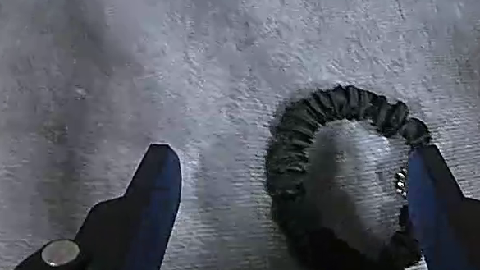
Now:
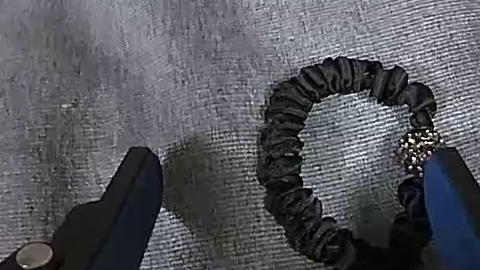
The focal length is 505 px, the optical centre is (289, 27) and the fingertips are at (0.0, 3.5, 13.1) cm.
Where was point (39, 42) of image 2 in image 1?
[54, 26]
